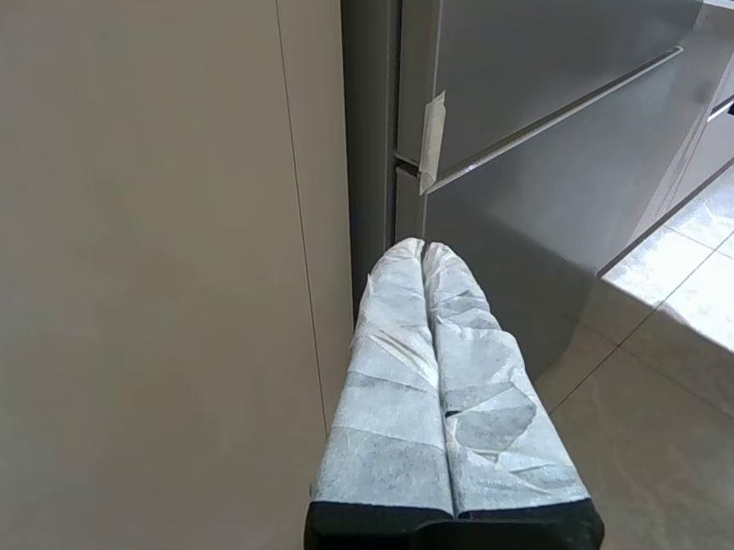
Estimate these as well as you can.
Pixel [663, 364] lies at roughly 130 centimeters from the camera.
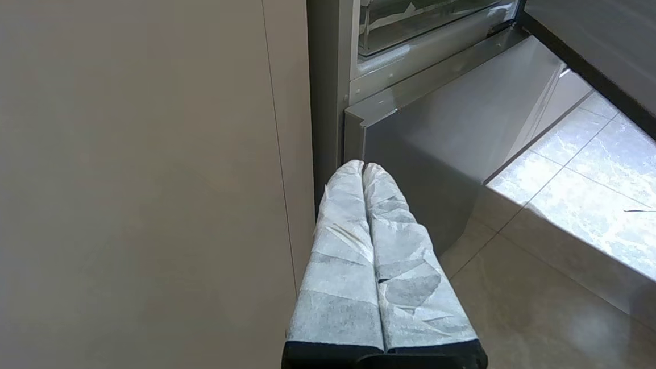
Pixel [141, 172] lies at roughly 40 centimeters from the camera.
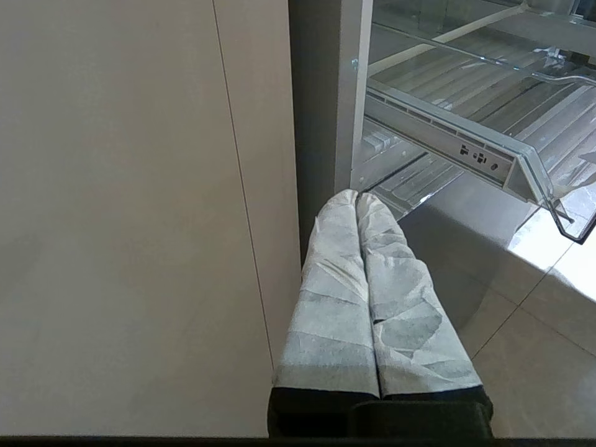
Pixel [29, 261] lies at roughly 26 centimeters from the camera.
